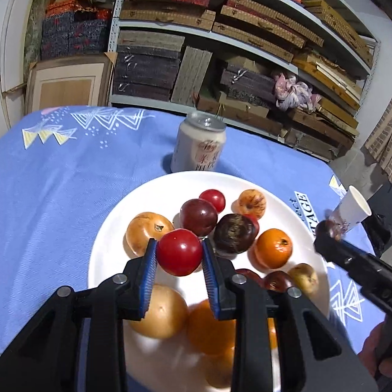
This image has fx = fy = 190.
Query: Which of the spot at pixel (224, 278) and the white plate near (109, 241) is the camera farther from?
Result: The white plate near (109, 241)
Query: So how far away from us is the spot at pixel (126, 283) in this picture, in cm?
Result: 7.3 cm
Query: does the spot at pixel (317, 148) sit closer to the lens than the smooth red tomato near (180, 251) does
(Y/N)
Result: N
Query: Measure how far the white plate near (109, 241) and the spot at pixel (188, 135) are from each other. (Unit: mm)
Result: 150 mm
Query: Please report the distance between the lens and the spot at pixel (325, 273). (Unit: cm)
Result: 17.3 cm
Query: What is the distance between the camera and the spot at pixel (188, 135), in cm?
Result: 21.7 cm
